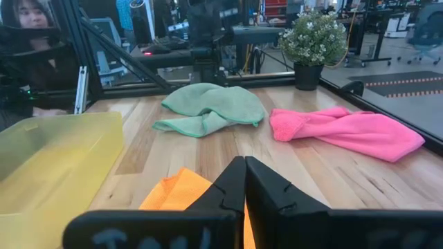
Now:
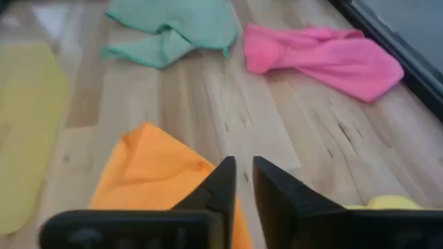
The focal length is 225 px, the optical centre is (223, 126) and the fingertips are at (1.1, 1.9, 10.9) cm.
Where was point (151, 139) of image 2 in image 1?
[187, 180]
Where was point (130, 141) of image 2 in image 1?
[168, 183]
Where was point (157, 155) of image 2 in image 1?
[191, 193]
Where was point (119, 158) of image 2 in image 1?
[156, 195]
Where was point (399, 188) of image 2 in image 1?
out of view
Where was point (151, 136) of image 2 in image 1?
[187, 178]
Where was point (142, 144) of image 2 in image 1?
[178, 184]
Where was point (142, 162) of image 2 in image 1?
[176, 198]
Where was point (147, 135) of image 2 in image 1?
[184, 177]
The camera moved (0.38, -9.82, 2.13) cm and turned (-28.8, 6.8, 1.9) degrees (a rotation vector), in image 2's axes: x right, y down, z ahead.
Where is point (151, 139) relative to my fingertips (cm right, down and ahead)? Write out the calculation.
In image 1: (187, 180)
Lens distortion: small
Without the rotation = (187, 180) rotated by (28.8, -6.8, -1.9) degrees = (158, 66)
Shift in y = 66 - 139 = -73 px
Pixels from centre = 66 - 126 = -60 px
Depth = (focal length * move down - pixels from centre * move ahead) / shift = (225 * (-9.82) - (-60) * 2.13) / (-73) = (-2209.5 - (-127.8)) / (-73) = -2081.7 / (-73) = 28.5 cm
Right of the camera = (x - centre x) * depth / focal length = (151 - 223) * 28.5 / 225 = -9.1 cm
Down from the camera = (y - centre y) * depth / focal length = (139 - 126) * 28.5 / 225 = 1.6 cm
Offset = (right, down, depth) - fingertips = (-9.1, 1.6, 28.5) - (1.1, 1.9, 10.9) = (-10.2, -0.3, 17.6) cm
Between the fingers? no
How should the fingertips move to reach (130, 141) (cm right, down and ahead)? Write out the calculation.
In image 1: (168, 183)
Lens distortion: small
Without the rotation = (168, 183) rotated by (28.8, -6.8, -1.9) degrees = (138, 70)
Shift in y = 70 - 141 = -71 px
Pixels from centre = 70 - 126 = -56 px
Depth = (focal length * move down - pixels from centre * move ahead) / shift = (225 * (-9.82) - (-56) * 2.13) / (-71) = (-2209.5 - (-119.28)) / (-71) = -2090.22 / (-71) = 29.4 cm
Right of the camera = (x - centre x) * depth / focal length = (130 - 223) * 29.4 / 225 = -12.2 cm
Down from the camera = (y - centre y) * depth / focal length = (141 - 126) * 29.4 / 225 = 2.0 cm
Offset = (right, down, depth) - fingertips = (-12.2, 2.0, 29.4) - (1.1, 1.9, 10.9) = (-13.3, 0.1, 18.5) cm
Between the fingers? no
